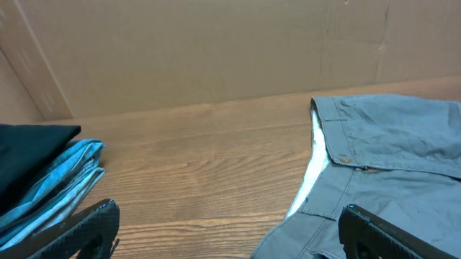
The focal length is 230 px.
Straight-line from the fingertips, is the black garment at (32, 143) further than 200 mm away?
Yes

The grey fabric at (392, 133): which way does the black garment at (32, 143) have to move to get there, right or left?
Right

